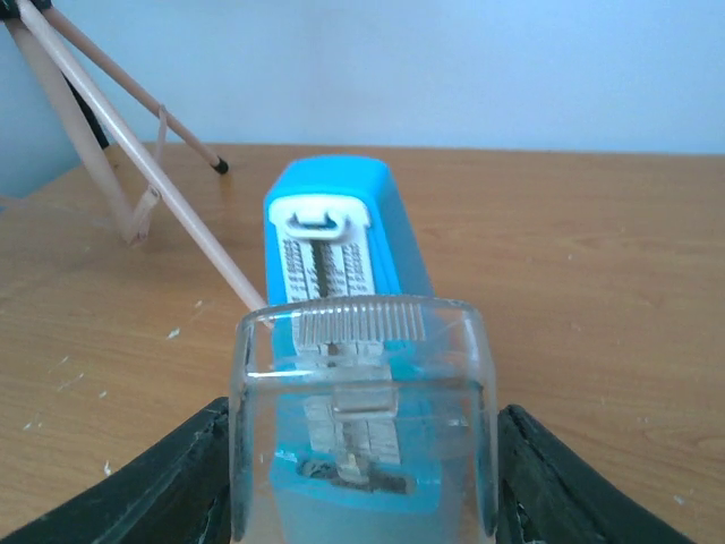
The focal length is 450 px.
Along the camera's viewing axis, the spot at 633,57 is 47.3 centimetres out.
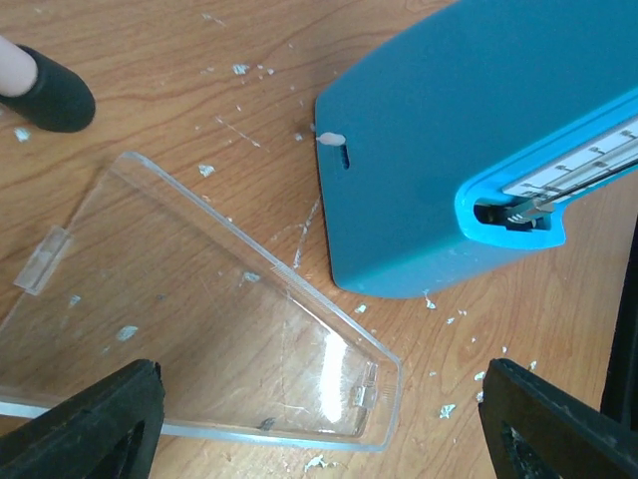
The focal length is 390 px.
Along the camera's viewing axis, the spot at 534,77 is 11.6 centimetres out.
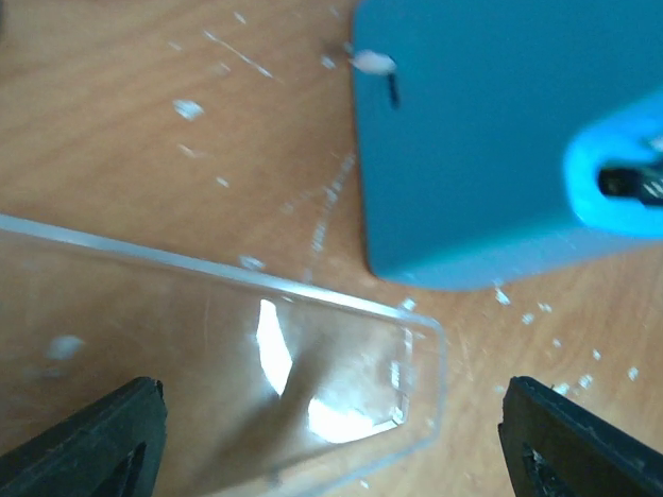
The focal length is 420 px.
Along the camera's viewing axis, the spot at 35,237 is 9.3 centimetres out.
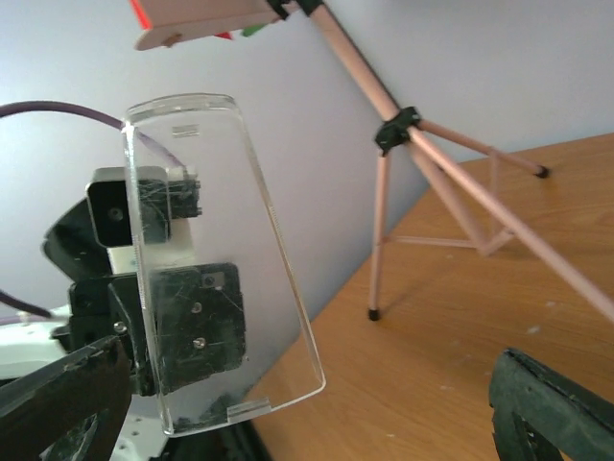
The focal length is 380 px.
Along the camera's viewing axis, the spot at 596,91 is 56.3 centimetres out.
